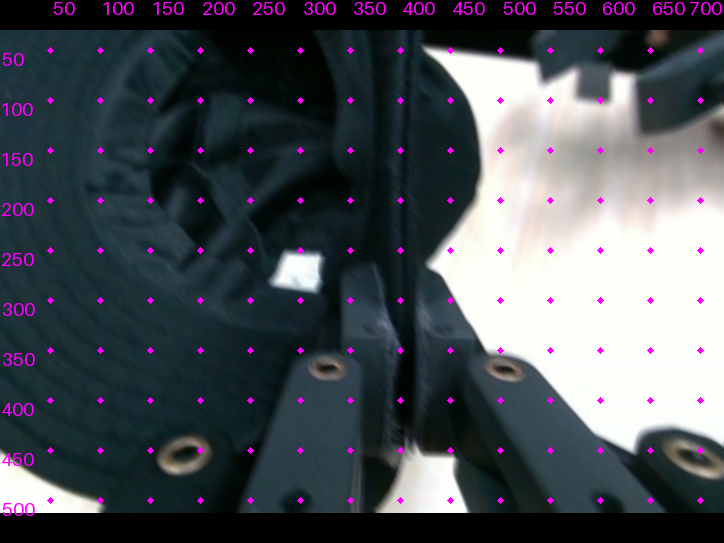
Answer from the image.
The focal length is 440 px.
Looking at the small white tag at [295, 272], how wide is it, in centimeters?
Around 2.0 cm.
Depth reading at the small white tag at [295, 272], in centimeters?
Around 20.9 cm.
